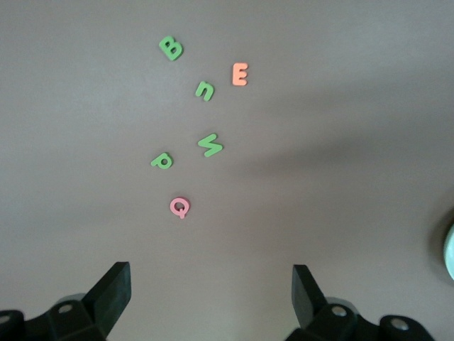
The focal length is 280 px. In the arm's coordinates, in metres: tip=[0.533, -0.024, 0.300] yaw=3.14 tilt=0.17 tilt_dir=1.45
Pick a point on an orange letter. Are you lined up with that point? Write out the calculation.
Orange letter: at (238, 67)
Spot straight below the gripper: (226, 163)
Gap right in the image ≈ 0.023 m
Gap up in the image ≈ 0.151 m
Image right, in the arm's axes = (cos(yaw), sin(yaw)) = (cos(3.14), sin(3.14)) = (-1.000, 0.002)
Image up, in the arm's axes = (-sin(yaw), cos(yaw)) = (-0.002, -1.000)
Move = gap right * image right + gap up * image up = 0.023 * (-1.000, 0.002) + 0.151 * (-0.002, -1.000) = (-0.023, -0.151) m
Target = tip + move = (0.533, -0.024) + (-0.023, -0.151) = (0.510, -0.175) m
Length of the move = sqrt((-0.023)^2 + (-0.151)^2) = 0.153 m
Lined up (within 0.02 m)? 0.153 >= 0.02, so no
